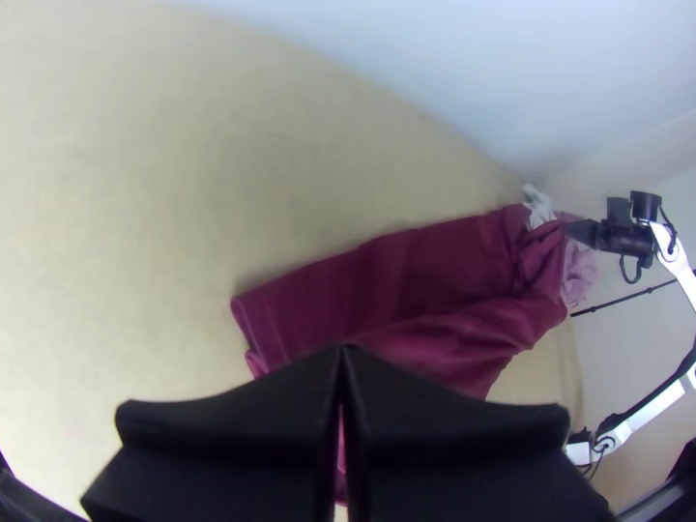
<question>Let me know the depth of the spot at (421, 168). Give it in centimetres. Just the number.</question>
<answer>40.1</answer>
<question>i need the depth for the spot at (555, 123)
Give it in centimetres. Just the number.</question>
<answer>73.6</answer>
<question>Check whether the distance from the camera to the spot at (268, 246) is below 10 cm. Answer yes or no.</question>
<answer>no</answer>
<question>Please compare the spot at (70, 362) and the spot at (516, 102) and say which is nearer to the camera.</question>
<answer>spot at (70, 362)</answer>
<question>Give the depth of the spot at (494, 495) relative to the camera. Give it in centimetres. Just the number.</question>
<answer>3.5</answer>
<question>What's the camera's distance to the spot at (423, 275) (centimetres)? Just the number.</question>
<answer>31.0</answer>
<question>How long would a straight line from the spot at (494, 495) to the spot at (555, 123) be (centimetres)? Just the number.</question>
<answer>98.5</answer>
